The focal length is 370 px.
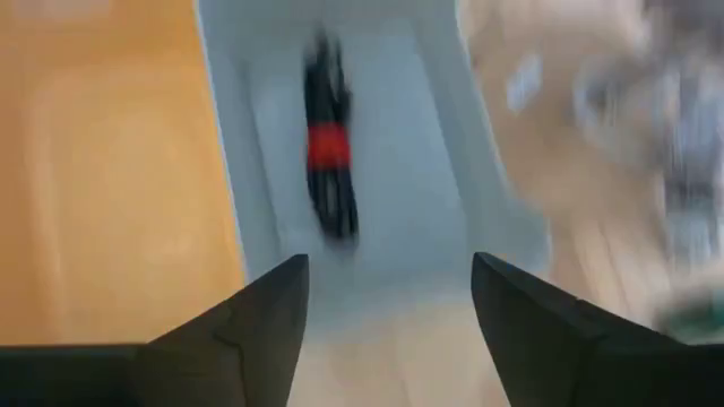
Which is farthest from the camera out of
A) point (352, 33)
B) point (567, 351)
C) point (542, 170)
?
point (352, 33)

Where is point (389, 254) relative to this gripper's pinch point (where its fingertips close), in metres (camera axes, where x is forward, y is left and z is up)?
(0.134, -0.010, -0.014)

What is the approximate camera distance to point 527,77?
23.1 cm

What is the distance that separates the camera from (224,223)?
0.749ft

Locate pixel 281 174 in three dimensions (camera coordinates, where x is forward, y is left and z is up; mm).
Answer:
(241, 51, 21)

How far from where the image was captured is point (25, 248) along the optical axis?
0.21m

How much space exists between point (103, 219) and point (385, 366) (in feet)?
0.65

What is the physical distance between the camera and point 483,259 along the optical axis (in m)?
0.10

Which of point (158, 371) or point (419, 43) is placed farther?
point (419, 43)

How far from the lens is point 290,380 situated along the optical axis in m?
0.09

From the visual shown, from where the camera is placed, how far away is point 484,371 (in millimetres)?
232

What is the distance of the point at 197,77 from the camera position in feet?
0.80

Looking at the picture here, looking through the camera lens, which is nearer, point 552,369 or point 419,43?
point 552,369

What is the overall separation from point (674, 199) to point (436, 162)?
0.16 meters

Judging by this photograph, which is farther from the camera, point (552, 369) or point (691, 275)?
point (691, 275)

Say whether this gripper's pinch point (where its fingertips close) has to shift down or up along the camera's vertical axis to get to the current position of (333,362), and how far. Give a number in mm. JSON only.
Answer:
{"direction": "down", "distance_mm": 78}

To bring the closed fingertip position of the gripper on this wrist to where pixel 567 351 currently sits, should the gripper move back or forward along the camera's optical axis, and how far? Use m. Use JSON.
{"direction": "back", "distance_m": 0.044}

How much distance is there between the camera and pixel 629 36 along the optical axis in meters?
0.28

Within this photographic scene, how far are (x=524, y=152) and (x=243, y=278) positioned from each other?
0.19 metres

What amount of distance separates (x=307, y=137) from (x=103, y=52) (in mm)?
141

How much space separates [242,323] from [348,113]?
0.636 feet

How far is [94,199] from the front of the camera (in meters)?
0.23

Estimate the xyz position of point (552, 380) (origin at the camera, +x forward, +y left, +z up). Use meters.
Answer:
(0.070, -0.037, -0.034)

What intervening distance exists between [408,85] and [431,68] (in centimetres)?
1.8

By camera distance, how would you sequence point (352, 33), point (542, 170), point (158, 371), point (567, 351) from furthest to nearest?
1. point (352, 33)
2. point (542, 170)
3. point (567, 351)
4. point (158, 371)

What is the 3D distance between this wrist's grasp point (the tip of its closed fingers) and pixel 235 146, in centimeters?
13.4

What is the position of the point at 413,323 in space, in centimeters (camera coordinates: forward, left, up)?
(23.2, -3.5, -7.5)
